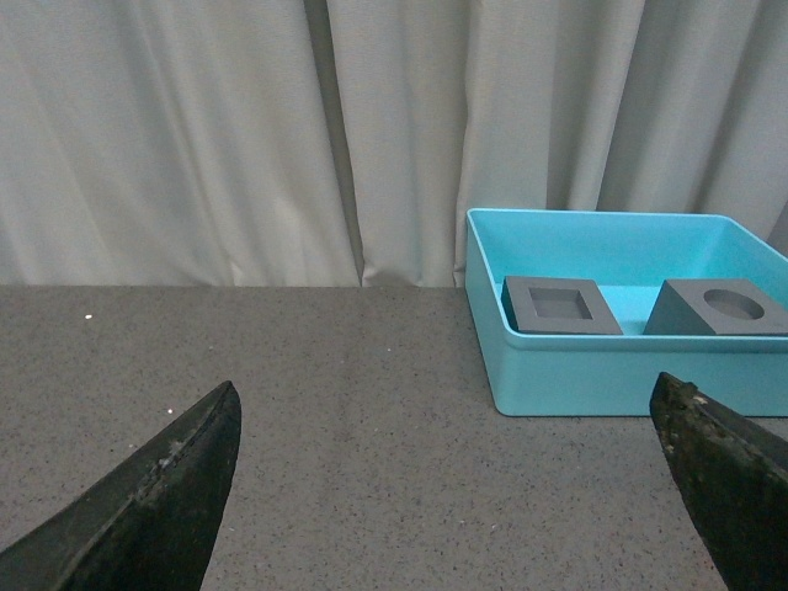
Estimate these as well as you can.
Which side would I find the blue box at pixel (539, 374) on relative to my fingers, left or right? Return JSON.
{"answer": "right"}
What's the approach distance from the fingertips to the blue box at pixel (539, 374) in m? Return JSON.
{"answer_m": 0.248}
